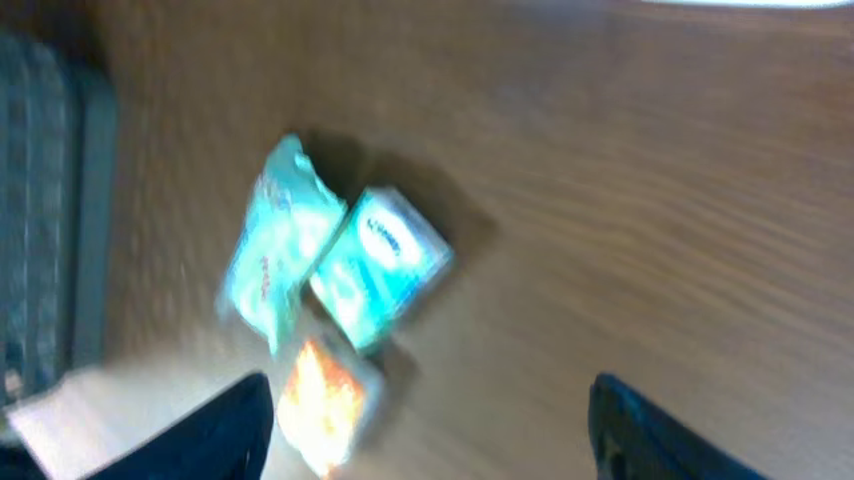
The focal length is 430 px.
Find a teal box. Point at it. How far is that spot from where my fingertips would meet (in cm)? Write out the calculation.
Where the fingertips would meet: pixel (422, 397), depth ≈ 9.5 cm
Teal box: pixel (380, 267), depth ≈ 23.3 cm
Ahead = object depth - fingertip depth = 23.3 - 9.5 = 13.8 cm
Right of the fingertips ≈ -2.2 cm
Down from the fingertips ≈ -1.9 cm
Distance = √(ahead² + right² + down²) = √(13.8² + (-2.2)² + (-1.9)²) = 14.1 cm
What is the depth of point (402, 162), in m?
0.253
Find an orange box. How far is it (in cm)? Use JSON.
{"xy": [324, 392], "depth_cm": 26.1}
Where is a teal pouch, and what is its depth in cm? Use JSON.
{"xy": [274, 247], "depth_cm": 25.6}
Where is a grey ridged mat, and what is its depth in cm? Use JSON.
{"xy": [39, 200], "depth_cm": 36.9}
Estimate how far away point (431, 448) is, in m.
0.257
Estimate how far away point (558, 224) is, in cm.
21.0
